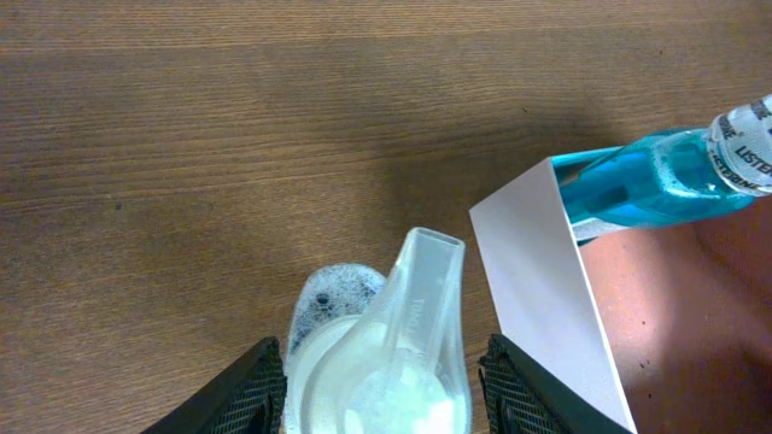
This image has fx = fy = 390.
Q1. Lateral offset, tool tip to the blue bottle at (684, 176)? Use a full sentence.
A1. Measured sideways from the fingers, the position of the blue bottle at (684, 176) is 11.2 centimetres to the right.

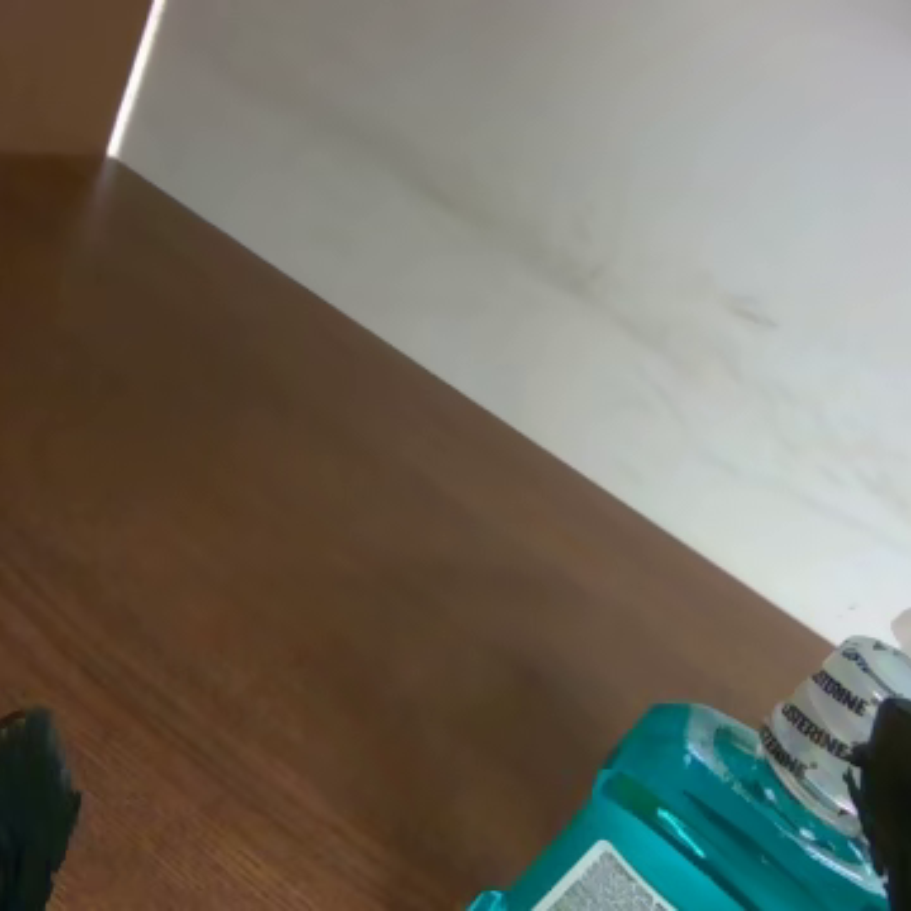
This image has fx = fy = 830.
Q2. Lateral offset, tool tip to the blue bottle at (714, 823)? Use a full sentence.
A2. Measured sideways from the fingers, the position of the blue bottle at (714, 823) is 5.7 centimetres to the right.

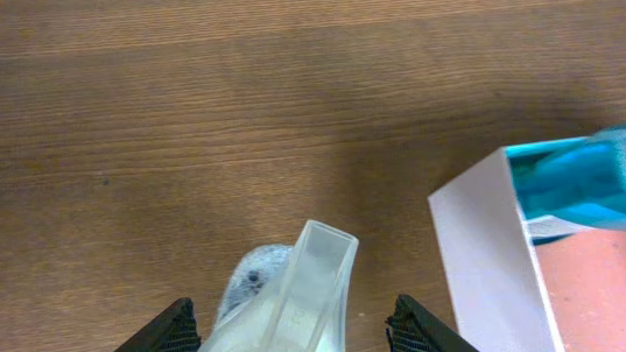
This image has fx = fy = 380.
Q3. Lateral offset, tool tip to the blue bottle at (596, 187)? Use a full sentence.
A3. Measured sideways from the fingers, the position of the blue bottle at (596, 187) is 10.5 centimetres to the right.

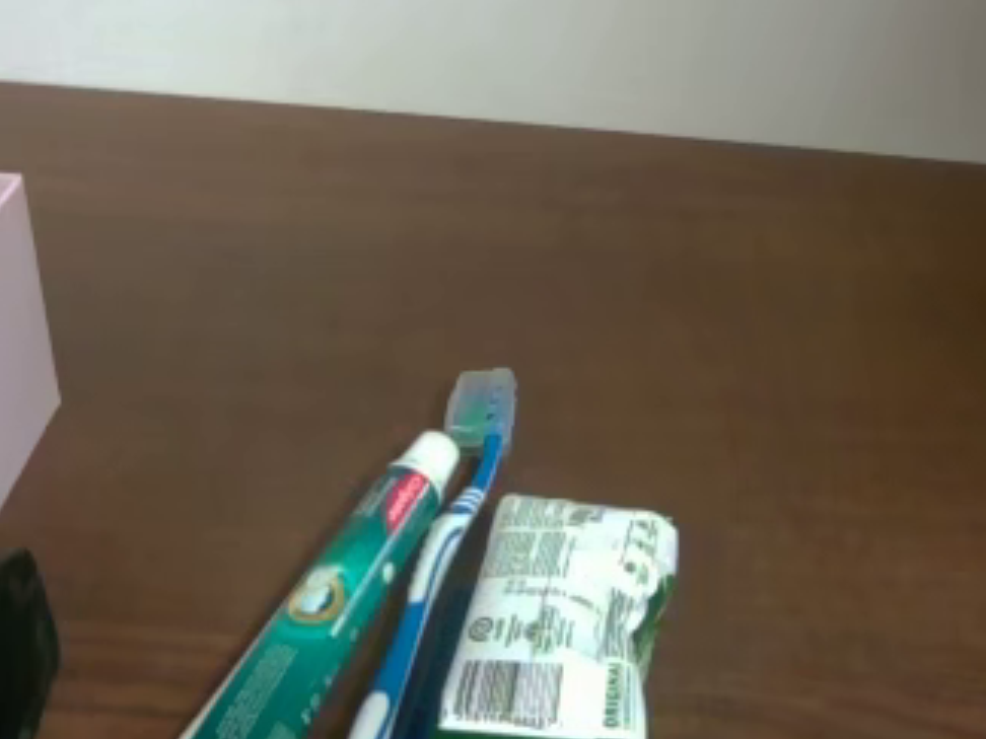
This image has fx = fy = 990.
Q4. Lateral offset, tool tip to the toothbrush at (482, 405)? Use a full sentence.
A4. Measured sideways from the fingers, the position of the toothbrush at (482, 405) is 1.7 centimetres to the left.

